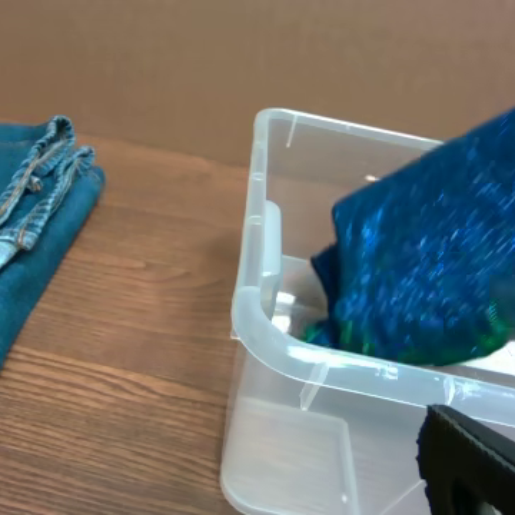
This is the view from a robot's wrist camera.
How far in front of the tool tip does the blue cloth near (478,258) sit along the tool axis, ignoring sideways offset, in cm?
14.6 centimeters.
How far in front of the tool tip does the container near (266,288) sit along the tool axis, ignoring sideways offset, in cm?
8.9 centimeters.
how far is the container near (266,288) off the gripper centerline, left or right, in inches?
It comes to 1.1 inches right.
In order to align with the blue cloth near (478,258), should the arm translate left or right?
Right, I think.
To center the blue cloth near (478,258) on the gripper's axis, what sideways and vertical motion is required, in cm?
Shift 14.8 centimeters right and 3.3 centimeters down.
